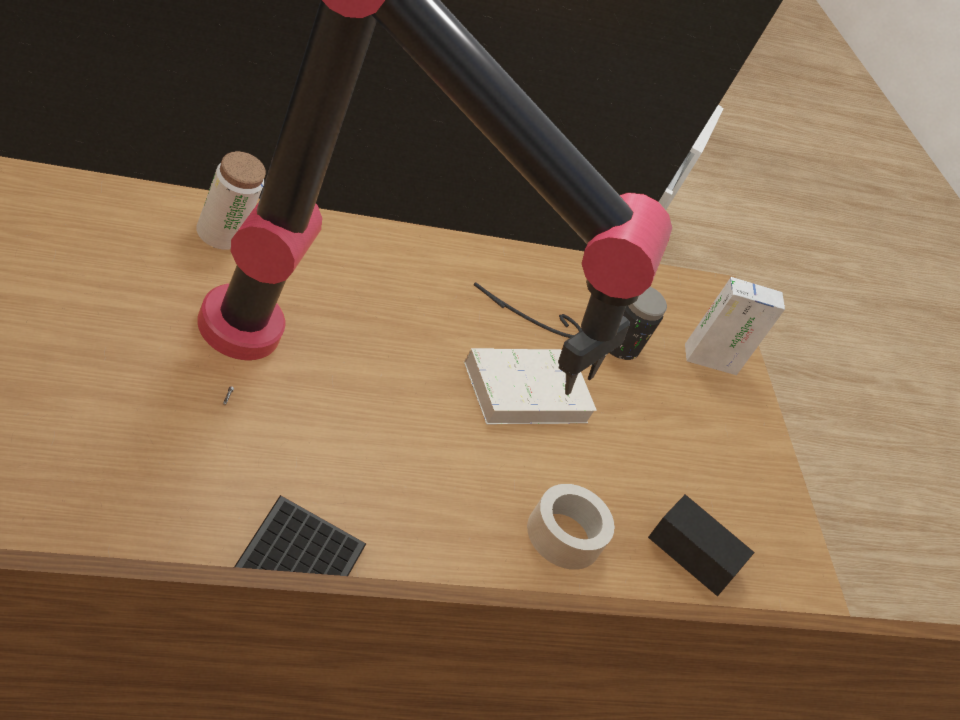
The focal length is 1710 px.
### Need the book seen at column 526, row 387's length. A rough figure will do.
0.2 metres

### Estimate, in the real 3D scene, the distance from the roll of tape seen at column 559, row 540 to the book seen at column 526, row 387. A rough figure will do.
0.3 metres

### Does a 0.05 metres opening suffice to grasp the box seen at column 734, row 326 across its width?
No

### Is the breadth of the roll of tape seen at column 559, row 540 smaller than 0.05 metres?
No

### Find the depth of the book seen at column 526, row 387. A rough figure will do.
2.5 metres

### Of the two, the box seen at column 734, row 326 and the roll of tape seen at column 559, row 540, which one is farther back?
The box

